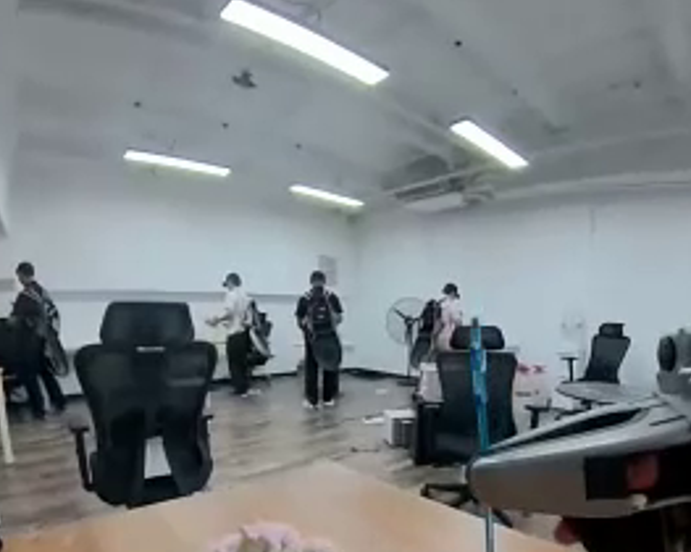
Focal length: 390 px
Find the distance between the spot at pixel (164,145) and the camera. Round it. About 4.73 m.
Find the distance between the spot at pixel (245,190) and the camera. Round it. About 5.83 m.
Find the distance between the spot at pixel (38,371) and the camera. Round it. About 3.57 m.
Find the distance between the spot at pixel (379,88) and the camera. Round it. About 3.90 m.
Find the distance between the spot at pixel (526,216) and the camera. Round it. About 4.73 m.
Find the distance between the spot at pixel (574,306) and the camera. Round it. About 4.11 m.
